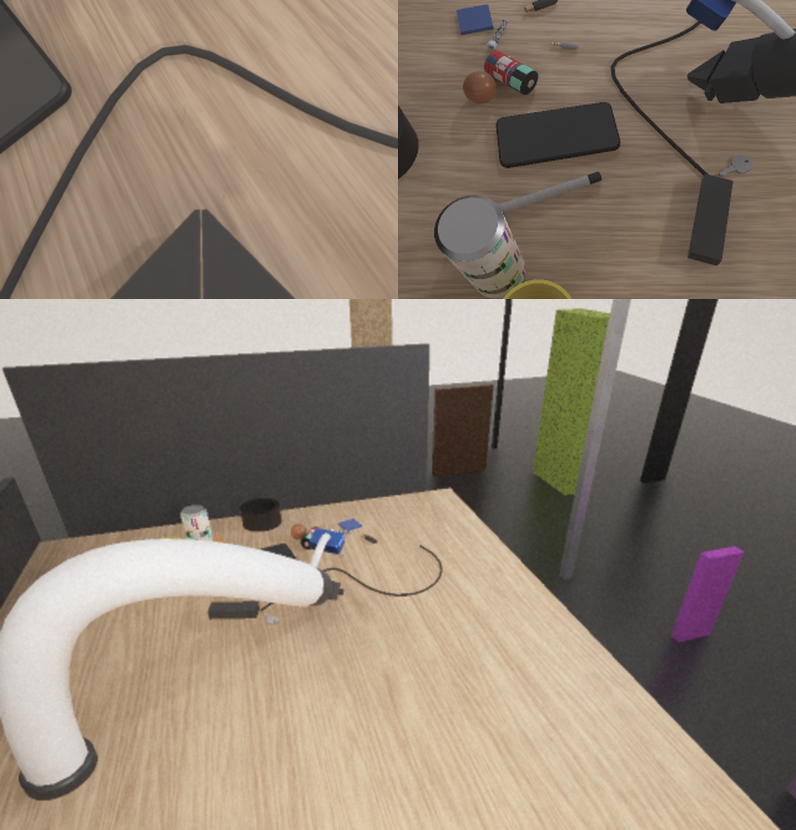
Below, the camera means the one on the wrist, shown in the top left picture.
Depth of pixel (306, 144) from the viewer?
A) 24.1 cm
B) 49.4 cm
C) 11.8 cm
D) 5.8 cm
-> C
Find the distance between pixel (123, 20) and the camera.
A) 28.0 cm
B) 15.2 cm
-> B
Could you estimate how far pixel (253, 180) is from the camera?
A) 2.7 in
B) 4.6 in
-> B
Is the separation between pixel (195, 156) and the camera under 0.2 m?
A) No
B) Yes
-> B
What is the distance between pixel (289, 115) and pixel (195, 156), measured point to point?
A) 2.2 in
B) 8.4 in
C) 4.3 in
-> A
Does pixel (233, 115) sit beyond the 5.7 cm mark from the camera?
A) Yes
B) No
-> A
